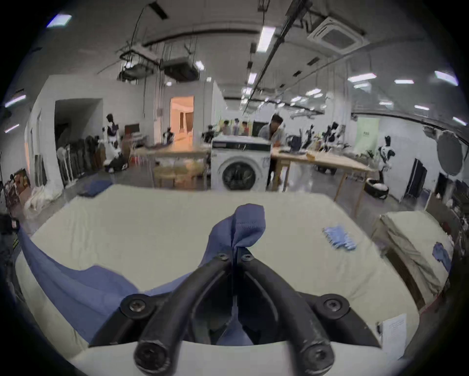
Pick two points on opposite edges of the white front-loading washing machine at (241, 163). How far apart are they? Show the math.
True span ≈ 58.1 cm
Edge pixels: (211, 162), (269, 165)
Apparent span = √((269 − 211)² + (165 − 162)²) = 58 px
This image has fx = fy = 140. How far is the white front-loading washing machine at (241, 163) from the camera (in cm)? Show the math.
Distance from the camera = focal length × true span / apparent span = 140 × 58.1 / 58 = 140.2 cm
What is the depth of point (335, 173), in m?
3.427
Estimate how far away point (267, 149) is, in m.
1.288
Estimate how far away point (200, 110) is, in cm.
531.7
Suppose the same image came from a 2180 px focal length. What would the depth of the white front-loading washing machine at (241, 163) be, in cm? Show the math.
Distance from the camera = focal length × true span / apparent span = 2180 × 58.1 / 58 = 2183.8 cm
